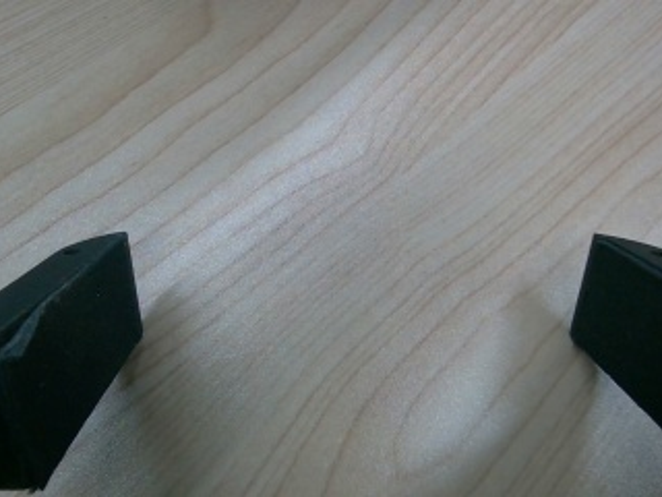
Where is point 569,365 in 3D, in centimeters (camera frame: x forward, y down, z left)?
(10.3, 2.7, -5.4)

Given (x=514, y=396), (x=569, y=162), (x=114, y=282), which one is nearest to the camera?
(x=114, y=282)

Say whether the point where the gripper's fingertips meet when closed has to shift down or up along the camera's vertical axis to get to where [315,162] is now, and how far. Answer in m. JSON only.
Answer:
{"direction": "up", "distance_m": 0.026}

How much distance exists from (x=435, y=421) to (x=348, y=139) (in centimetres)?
7.7

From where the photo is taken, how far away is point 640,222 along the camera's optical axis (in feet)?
0.39

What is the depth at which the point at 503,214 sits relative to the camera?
0.394 feet

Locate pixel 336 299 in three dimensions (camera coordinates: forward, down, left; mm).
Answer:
(108, 12, -1)

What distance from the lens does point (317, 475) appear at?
0.09m

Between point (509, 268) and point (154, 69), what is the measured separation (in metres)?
0.12

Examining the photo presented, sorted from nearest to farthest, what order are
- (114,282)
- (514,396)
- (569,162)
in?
(114,282), (514,396), (569,162)

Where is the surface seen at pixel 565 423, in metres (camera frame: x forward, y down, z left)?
(0.098, 0.038, -0.051)

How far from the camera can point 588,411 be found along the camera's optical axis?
99mm

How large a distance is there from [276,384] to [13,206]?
8.5cm

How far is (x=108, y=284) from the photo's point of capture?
0.08 meters

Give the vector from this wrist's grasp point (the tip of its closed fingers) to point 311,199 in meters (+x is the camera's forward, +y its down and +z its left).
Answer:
(0.008, -0.015, 0.012)

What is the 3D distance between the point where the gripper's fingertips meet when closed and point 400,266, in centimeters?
1.1

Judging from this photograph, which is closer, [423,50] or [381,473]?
[381,473]

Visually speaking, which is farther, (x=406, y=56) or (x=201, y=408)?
(x=406, y=56)

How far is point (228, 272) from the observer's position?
0.11 meters

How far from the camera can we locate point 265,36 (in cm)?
14.6

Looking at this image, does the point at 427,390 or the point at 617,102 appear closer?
the point at 427,390

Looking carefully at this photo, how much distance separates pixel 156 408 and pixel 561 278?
100 millimetres

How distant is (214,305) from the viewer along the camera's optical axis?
0.11 m

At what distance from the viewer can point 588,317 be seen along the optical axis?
8.7 cm

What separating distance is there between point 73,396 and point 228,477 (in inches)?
1.53

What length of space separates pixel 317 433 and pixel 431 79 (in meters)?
0.11

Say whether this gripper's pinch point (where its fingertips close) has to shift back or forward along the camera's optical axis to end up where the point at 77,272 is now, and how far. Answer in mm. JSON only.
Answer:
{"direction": "back", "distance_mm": 42}
